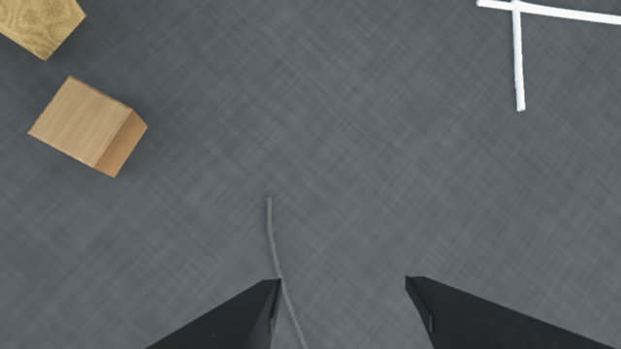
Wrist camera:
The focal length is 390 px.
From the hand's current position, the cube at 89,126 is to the left.
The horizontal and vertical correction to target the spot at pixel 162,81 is 104 mm left and 89 mm up.
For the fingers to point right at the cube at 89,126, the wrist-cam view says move up.
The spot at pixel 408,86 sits 161 mm from the gripper's fingertips.
